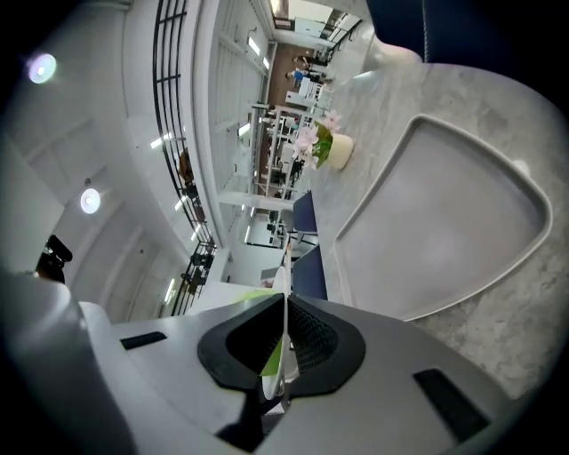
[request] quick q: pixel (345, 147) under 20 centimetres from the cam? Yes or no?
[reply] No.
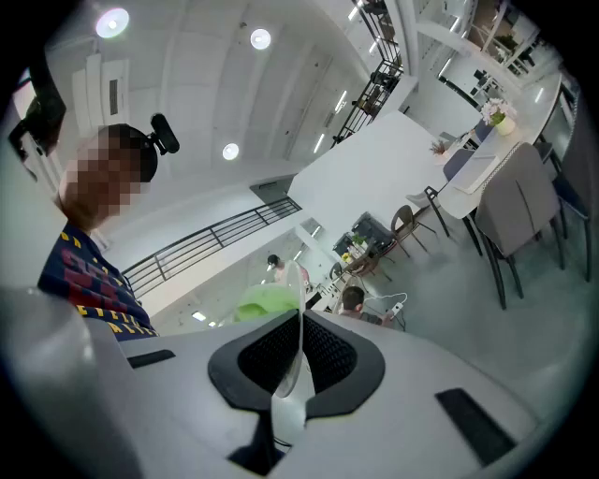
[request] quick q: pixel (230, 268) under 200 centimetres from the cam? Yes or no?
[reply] No.
